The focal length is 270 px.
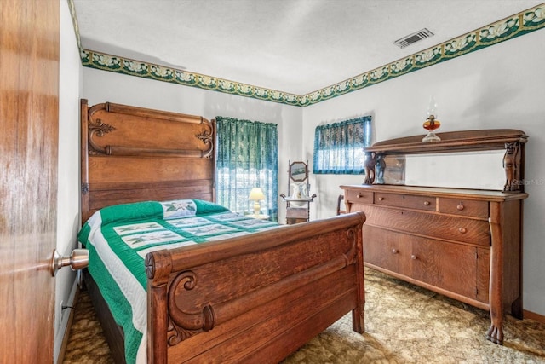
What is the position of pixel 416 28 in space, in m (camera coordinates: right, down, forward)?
(1.34, -1.42, 2.52)

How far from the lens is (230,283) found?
1282 millimetres

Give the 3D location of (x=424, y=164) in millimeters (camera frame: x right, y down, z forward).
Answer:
(1678, -197, 2992)

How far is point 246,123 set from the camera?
4109 millimetres

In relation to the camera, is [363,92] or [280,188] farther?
[280,188]

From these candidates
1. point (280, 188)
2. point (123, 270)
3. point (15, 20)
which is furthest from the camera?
point (280, 188)

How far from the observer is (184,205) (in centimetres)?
308

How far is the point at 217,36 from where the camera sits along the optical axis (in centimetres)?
266

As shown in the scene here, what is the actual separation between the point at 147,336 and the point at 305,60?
3.08 meters

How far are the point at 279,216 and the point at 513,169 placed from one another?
10.1 feet

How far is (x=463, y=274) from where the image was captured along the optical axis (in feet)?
7.11

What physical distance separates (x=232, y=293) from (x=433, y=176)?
8.47ft

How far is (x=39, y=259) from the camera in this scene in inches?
22.0

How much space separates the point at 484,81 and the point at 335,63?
4.99 ft

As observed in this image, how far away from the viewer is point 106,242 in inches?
81.0

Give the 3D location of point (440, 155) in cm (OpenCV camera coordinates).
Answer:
(177, -28, 286)

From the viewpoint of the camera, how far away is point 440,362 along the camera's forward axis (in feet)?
5.67

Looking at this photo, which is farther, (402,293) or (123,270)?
(402,293)

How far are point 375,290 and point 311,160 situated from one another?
238 centimetres

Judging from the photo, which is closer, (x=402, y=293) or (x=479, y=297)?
(x=479, y=297)

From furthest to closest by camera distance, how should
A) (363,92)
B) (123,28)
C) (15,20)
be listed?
(363,92) → (123,28) → (15,20)

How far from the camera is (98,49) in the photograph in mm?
2994

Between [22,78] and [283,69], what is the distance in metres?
3.36
